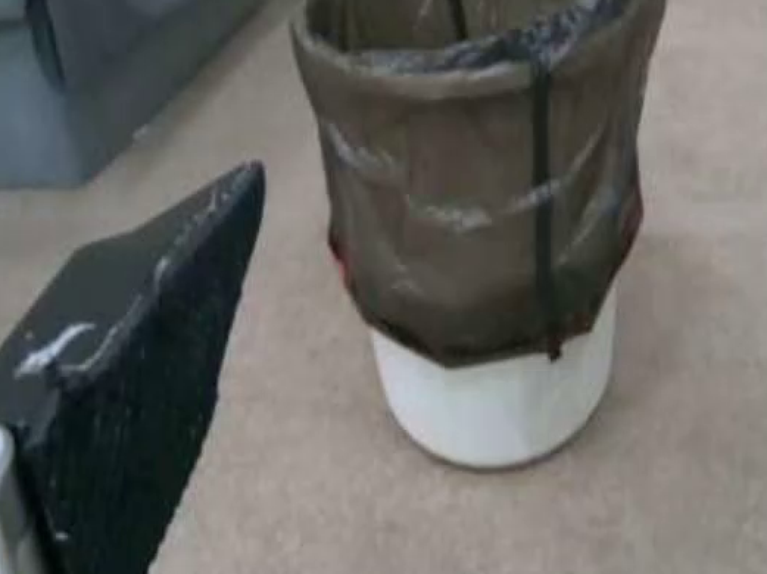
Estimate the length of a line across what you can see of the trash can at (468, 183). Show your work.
Physical size: about 20.8 cm
Edge pixels: (327, 183), (638, 183)
Apparent size = 638 - 327 = 311 px
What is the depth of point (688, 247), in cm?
68.7
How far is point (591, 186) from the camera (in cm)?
45.2
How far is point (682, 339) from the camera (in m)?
0.60
